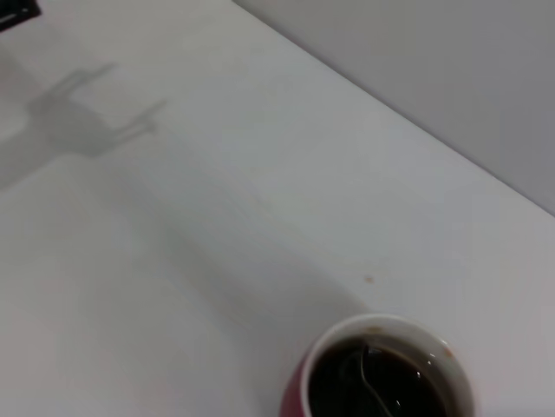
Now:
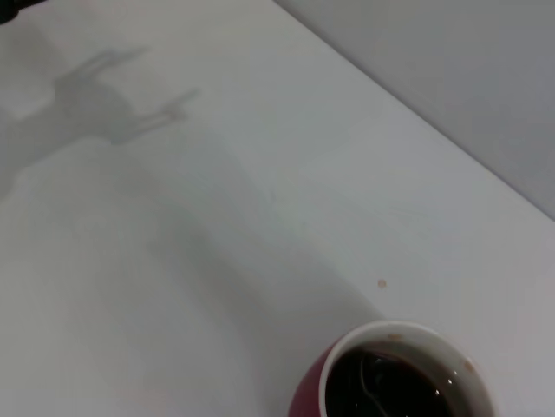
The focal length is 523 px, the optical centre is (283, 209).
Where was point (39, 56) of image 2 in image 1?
[12, 80]
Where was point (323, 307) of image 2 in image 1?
[309, 305]
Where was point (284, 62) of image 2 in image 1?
[255, 65]
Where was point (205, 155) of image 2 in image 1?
[182, 164]
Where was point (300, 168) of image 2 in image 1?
[278, 169]
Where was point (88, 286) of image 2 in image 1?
[75, 304]
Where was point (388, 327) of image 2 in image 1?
[366, 321]
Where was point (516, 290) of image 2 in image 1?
[499, 271]
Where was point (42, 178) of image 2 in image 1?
[23, 202]
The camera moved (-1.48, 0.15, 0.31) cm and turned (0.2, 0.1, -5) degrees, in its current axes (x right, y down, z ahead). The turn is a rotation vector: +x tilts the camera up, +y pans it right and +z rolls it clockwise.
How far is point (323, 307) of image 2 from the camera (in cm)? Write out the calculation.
Same point in image 1: (309, 305)
Lens distortion: small
With the camera's turn undone = (309, 305) rotated by (-0.2, -0.1, 5) degrees = (300, 309)
Parallax in x = 300 - 323 = -23 px
Pixels from centre = 300 - 283 = 17 px
Depth = (focal length · move right - pixels from centre · move ahead) / parallax = (523 · (-1.48) - 17 · 0.31) / (-23) = (-774.04 - 5.27) / (-23) = -779.31 / (-23) = 33.9 cm
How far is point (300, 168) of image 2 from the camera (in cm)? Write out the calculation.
Same point in image 1: (278, 169)
Lens distortion: small
With the camera's turn undone = (278, 169) rotated by (-0.2, -0.1, 5) degrees = (281, 171)
Parallax in x = 281 - 300 = -19 px
Pixels from centre = 281 - 283 = -2 px
Depth = (focal length · move right - pixels from centre · move ahead) / parallax = (523 · (-1.48) - (-2) · 0.31) / (-19) = (-774.04 - (-0.62)) / (-19) = -773.42 / (-19) = 40.7 cm
